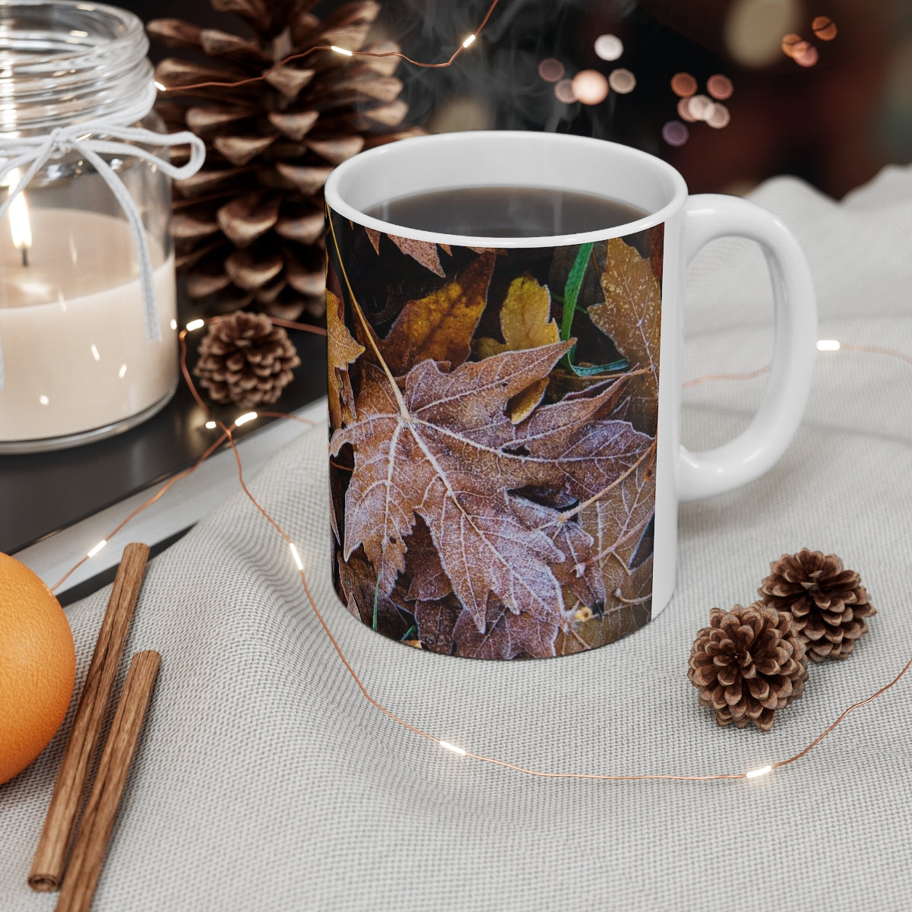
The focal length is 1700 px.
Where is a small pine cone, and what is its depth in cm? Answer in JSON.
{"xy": [748, 665], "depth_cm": 37.6}
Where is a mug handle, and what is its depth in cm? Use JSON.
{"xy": [784, 346], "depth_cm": 41.3}
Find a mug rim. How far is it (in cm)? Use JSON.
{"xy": [501, 242], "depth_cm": 35.5}
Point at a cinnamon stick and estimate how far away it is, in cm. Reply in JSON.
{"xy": [88, 723], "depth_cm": 37.0}
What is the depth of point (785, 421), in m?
0.420
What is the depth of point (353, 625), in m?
0.412
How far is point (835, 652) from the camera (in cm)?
39.7
